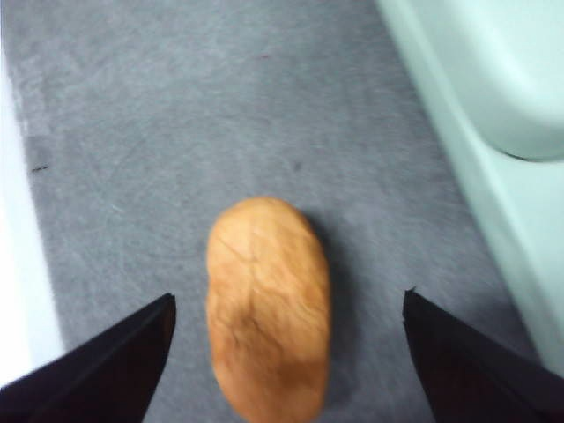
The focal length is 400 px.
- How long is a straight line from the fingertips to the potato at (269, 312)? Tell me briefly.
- The potato at (269, 312) sits 1.6 cm from the gripper's fingertips.
